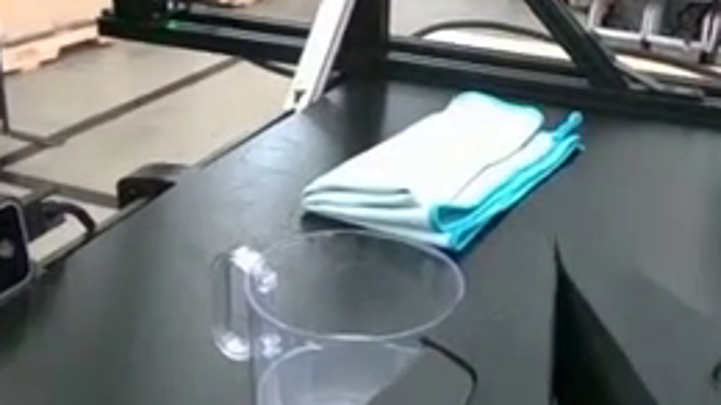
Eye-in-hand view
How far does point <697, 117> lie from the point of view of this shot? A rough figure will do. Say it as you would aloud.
sixty-nine centimetres
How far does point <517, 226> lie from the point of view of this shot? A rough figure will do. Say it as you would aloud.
fifty-three centimetres
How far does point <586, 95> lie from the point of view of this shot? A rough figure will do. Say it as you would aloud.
seventy-two centimetres
